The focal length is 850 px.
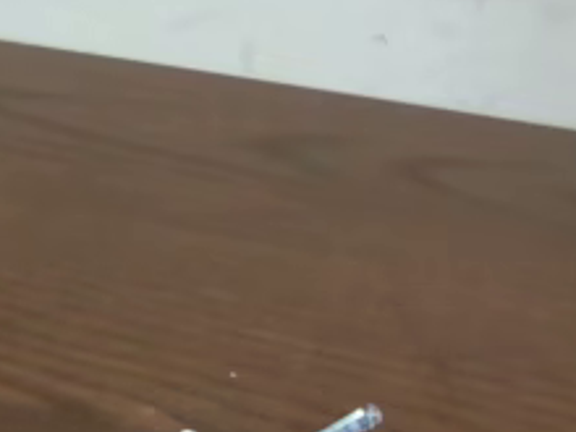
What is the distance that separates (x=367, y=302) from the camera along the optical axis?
41.5 centimetres

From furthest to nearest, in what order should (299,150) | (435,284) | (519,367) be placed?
(299,150), (435,284), (519,367)

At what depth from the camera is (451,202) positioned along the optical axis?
51.1 centimetres

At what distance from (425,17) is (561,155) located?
128mm

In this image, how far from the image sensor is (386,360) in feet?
1.252

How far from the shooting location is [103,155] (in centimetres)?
49.5

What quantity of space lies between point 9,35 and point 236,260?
0.303 meters

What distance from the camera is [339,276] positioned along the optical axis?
0.430m

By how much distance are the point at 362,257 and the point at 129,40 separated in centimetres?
26.6

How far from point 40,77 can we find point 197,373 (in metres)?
0.305

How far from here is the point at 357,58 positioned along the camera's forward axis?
60.7cm

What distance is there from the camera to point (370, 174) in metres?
0.527

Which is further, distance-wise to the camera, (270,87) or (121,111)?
(270,87)

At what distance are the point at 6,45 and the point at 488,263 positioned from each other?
1.229 feet

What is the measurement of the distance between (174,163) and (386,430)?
22.0 centimetres

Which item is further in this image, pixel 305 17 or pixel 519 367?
pixel 305 17

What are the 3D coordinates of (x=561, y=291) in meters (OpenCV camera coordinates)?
(0.135, 0.039, 0.452)

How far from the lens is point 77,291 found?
384 mm

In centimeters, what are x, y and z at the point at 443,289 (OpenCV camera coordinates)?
(7.5, 3.7, 43.7)

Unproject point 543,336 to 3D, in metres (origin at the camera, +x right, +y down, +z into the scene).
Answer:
(0.117, 0.056, 0.417)

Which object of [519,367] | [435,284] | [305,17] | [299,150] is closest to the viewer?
[519,367]

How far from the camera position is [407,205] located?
1.640 ft
